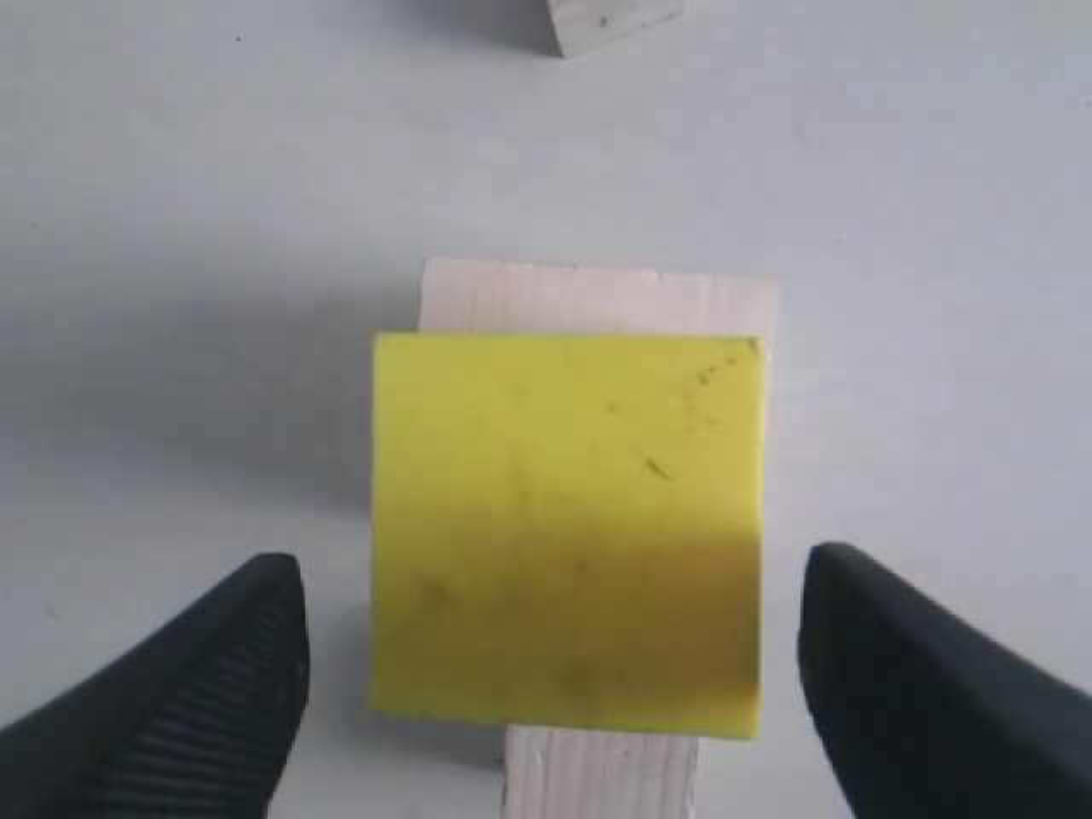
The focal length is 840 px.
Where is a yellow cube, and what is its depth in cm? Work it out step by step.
Position in the image: (567, 511)
Edges: (564, 723), (569, 336)
Size in pixels = √((569 − 564)² + (723 − 336)²) = 387 px
Actual size ≈ 5.7 cm
Distance = focal length × actual size ÷ size in pixels = 840 × 5.7 ÷ 387 = 12.4 cm
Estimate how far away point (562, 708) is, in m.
0.125
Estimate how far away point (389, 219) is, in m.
0.269
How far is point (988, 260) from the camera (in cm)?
25.0
